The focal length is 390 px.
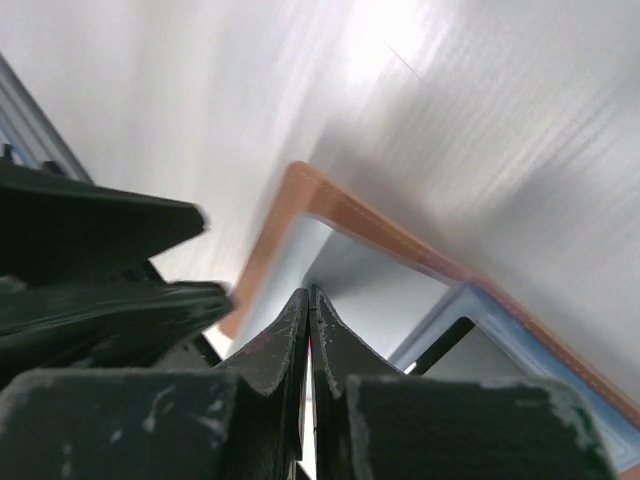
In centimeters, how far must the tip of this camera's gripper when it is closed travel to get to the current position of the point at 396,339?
3.9

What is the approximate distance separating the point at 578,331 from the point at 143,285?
0.140 metres

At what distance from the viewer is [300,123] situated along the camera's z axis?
17.4 cm

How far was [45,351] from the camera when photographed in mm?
112

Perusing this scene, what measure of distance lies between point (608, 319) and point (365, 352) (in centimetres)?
8.3

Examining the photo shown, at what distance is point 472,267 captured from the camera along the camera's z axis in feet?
0.460

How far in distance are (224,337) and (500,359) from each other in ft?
0.562

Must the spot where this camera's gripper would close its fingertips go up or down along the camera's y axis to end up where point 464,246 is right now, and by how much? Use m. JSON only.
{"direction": "up", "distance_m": 0.019}

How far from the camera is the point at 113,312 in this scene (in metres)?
0.116

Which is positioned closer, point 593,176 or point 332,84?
point 593,176

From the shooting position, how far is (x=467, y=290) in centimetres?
13.9

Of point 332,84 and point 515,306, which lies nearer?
point 515,306

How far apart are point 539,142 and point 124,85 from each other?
0.836 feet

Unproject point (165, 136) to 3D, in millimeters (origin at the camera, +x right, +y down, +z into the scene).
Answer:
(-96, -67, 243)

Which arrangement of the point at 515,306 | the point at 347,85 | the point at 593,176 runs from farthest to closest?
the point at 347,85
the point at 515,306
the point at 593,176

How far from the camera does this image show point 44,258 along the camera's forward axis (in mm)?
153

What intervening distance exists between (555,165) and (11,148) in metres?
0.514

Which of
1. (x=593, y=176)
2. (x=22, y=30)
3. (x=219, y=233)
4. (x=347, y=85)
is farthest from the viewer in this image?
(x=22, y=30)

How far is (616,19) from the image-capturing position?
10.1 cm

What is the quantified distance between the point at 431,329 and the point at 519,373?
3.2cm

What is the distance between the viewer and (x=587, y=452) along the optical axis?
0.030 m

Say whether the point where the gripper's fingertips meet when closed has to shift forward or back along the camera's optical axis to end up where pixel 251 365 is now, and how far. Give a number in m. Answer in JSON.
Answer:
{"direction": "back", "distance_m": 0.071}

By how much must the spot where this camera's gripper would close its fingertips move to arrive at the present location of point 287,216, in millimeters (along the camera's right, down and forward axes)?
(-12, -33, 41)

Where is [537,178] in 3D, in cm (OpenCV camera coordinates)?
(6.8, -2.0, 12.1)

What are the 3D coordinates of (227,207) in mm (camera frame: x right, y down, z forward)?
(-52, -20, 220)

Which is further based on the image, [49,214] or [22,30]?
[22,30]

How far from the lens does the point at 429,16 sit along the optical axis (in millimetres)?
130
